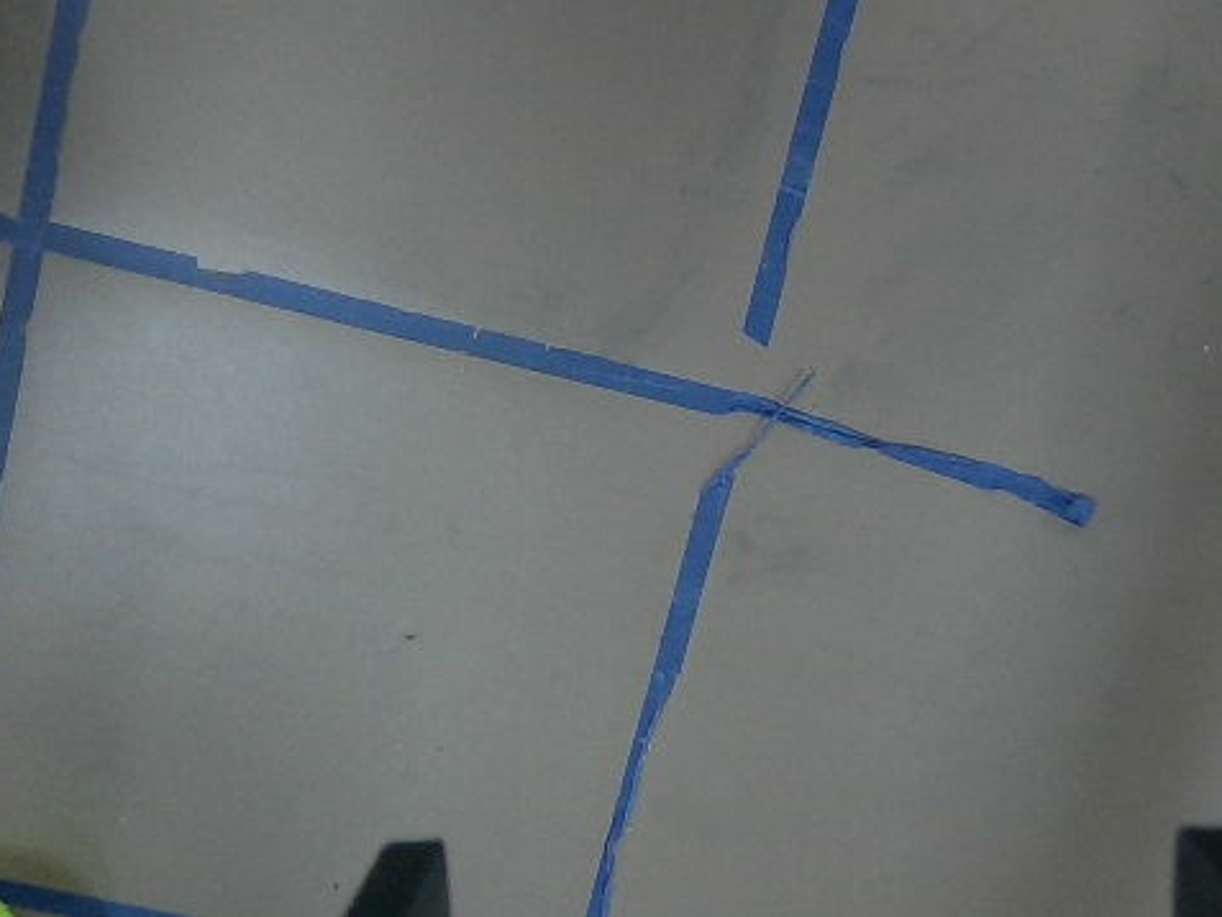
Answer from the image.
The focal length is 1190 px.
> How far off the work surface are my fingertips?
26.9cm.
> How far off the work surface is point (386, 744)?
0.0cm.
